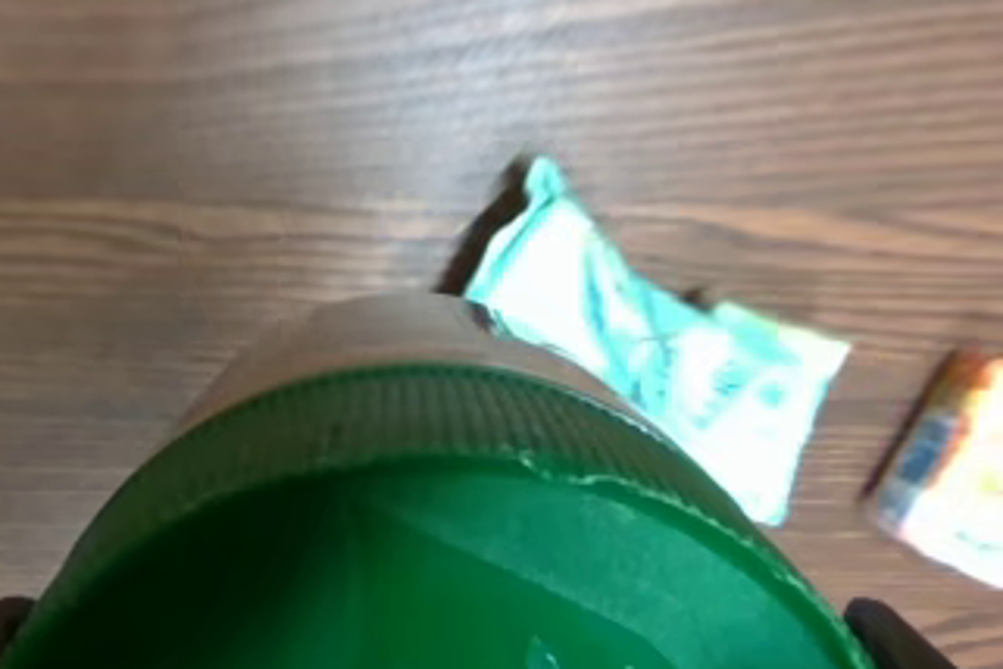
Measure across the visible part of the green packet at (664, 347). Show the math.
True size ≈ 13.3 cm
Opposite edges: (490, 240), (807, 436)
Size in the image = √((807 - 490)² + (436 - 240)²) = 373 px
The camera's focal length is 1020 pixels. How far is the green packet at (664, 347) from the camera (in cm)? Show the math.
Distance from the camera = focal length × true size / size in the image = 1020 × 13.3 / 373 = 36.4 cm
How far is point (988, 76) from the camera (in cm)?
36.9
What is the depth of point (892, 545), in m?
0.40
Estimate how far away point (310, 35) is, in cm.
34.6
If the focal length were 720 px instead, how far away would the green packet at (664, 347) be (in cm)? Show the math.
Distance from the camera = focal length × true size / size in the image = 720 × 13.3 / 373 = 25.7 cm
